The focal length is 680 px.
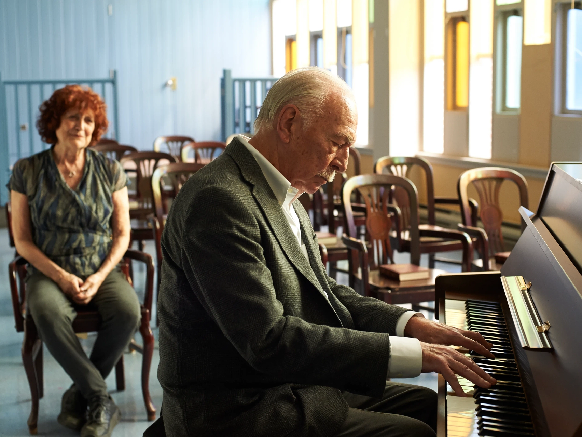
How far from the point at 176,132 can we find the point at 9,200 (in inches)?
284

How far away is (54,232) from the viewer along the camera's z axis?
2902mm

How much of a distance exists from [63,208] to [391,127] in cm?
485

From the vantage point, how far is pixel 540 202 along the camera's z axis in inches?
86.5

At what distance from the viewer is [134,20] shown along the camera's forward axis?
10233mm

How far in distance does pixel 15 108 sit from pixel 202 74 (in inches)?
115

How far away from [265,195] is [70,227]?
64.9 inches

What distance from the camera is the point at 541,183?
17.5 feet

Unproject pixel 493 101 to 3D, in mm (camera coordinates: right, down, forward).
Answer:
(1794, -1034, 6020)

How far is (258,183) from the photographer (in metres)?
1.55

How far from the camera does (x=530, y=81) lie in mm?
5501

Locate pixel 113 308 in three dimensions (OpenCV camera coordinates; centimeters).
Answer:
(-72, 37, 276)

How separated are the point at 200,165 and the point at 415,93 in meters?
3.62

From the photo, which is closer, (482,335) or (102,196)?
(482,335)

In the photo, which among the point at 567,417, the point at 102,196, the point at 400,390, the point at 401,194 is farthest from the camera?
the point at 401,194

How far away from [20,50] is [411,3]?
5.68m

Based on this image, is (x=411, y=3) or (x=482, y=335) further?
(x=411, y=3)

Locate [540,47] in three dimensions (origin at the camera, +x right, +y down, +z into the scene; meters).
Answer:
(1.97, -1.35, 5.36)

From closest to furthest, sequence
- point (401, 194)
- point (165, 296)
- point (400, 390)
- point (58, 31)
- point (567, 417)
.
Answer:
point (567, 417) < point (165, 296) < point (400, 390) < point (401, 194) < point (58, 31)

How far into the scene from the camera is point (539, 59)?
539cm

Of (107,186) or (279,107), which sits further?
(107,186)

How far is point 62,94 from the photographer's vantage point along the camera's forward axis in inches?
118

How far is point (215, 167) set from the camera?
5.11 feet
